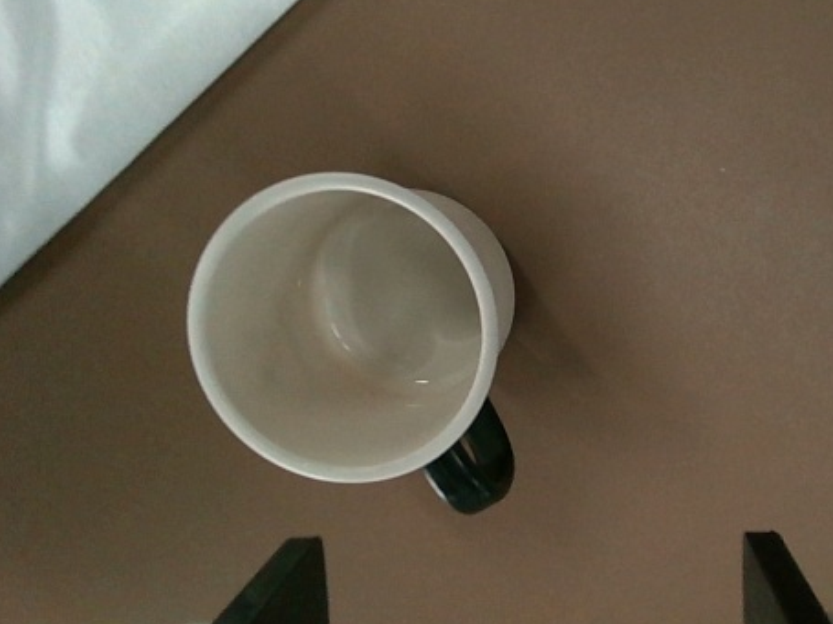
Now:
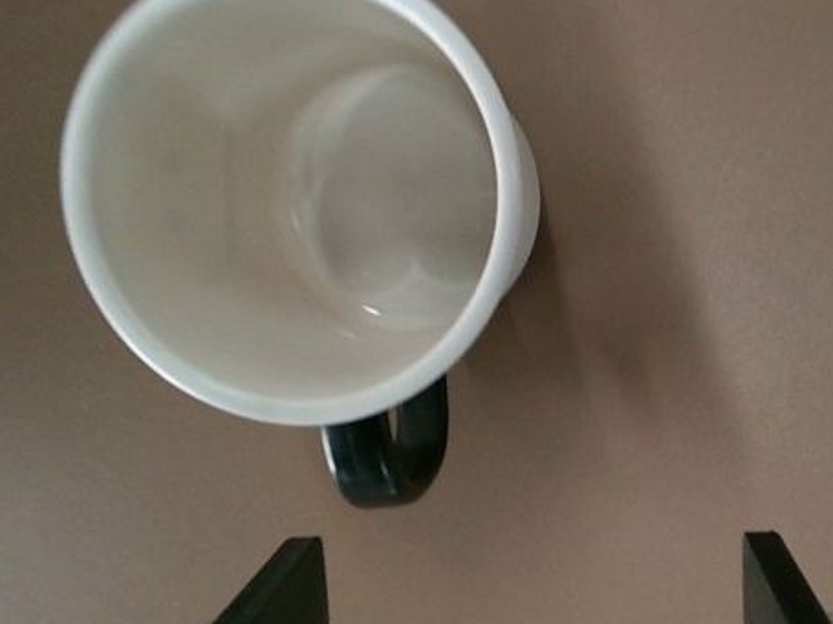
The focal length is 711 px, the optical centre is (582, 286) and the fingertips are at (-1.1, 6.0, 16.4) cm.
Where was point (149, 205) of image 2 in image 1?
[250, 372]
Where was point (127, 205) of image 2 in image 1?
[239, 378]
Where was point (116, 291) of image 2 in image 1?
[257, 434]
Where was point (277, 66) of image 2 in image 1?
[288, 246]
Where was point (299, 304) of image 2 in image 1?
[370, 397]
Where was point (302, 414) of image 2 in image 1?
[400, 467]
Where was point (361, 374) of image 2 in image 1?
[430, 427]
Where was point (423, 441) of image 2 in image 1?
[494, 454]
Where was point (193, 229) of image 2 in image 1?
[281, 376]
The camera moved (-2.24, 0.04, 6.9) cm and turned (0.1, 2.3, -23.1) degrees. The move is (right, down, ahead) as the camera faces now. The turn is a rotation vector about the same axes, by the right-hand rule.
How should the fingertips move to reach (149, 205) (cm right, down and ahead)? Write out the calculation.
In image 1: (250, 372)
Lens distortion: small
With the camera's turn undone = (250, 372) rotated by (-0.1, -2.3, 23.1) degrees = (208, 229)
Disparity in x = 208 - 149 = 59 px
Pixels from centre = 208 - 582 = -374 px
Depth = (focal length * move right - pixels from centre * move ahead) / disparity = (711 * (-2.24) - (-374) * 6.9) / 59 = (-1592.64 - (-2580.6)) / 59 = 987.96 / 59 = 16.7 cm
Right of the camera ≈ -10.3 cm
Down from the camera ≈ -1.9 cm
From the fingertips = (right, down, depth) - fingertips = (-10.3, -1.9, 16.7) - (-1.1, 6.0, 16.4) = (-9.2, -7.9, 0.3) cm
Would closing now pinch that exact spot? no
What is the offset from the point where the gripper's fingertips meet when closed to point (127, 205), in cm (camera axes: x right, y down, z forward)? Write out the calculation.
In image 1: (239, 378)
Lens distortion: small
With the camera's turn undone = (239, 378) rotated by (-0.1, -2.3, 23.1) degrees = (195, 230)
Disparity in x = 195 - 127 = 68 px
Pixels from centre = 195 - 582 = -387 px
Depth = (focal length * move right - pixels from centre * move ahead) / disparity = (711 * (-2.24) - (-387) * 6.9) / 68 = (-1592.64 - (-2670.3)) / 68 = 1077.66 / 68 = 15.8 cm
Right of the camera = (x - centre x) * depth / focal length = (127 - 582) * 15.8 / 711 = -10.1 cm
Down from the camera = (y - centre y) * depth / focal length = (205 - 286) * 15.8 / 711 = -1.8 cm
From the fingertips = (right, down, depth) - fingertips = (-10.1, -1.8, 15.8) - (-1.1, 6.0, 16.4) = (-9.0, -7.8, -0.6) cm
Would closing now pinch that exact spot? no
